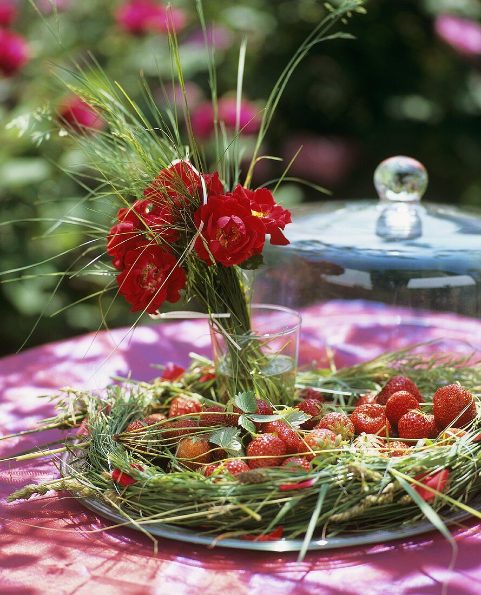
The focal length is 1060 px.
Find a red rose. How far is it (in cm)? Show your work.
Position in the image: (182, 185)
Edge pixels: (143, 191), (221, 182)
Span in the image = sqrt((221 - 143)^2 + (191 - 182)^2) = 79 px
Physical span: about 5.1 cm
Depth = focal length * physical span / span in the image = 1060 * 5.1 / 79 = 68.4 cm
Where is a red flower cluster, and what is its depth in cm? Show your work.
Position in the image: (162, 226)
Edge pixels: (112, 262), (271, 196)
Span in the image = sqrt((271 - 112)^2 + (262 - 196)^2) = 172 px
Physical span: about 11.3 cm
Depth = focal length * physical span / span in the image = 1060 * 11.3 / 172 = 69.6 cm
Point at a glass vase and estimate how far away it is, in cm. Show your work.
Position in the image: (257, 354)
Edge pixels: (225, 400), (287, 308)
Span in the image = sqrt((287 - 225)^2 + (400 - 308)^2) = 111 px
Physical span: about 8.0 cm
Depth = focal length * physical span / span in the image = 1060 * 8.0 / 111 = 76.4 cm
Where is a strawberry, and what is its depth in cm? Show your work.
Position in the image: (453, 406)
Edge pixels: (433, 397), (475, 417)
Span in the image = sqrt((475 - 433)^2 + (417 - 397)^2) = 47 px
Physical span: about 3.1 cm
Depth = focal length * physical span / span in the image = 1060 * 3.1 / 47 = 69.9 cm
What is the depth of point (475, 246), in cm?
84.0
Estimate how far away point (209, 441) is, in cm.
69.4
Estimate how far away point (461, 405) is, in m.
0.702
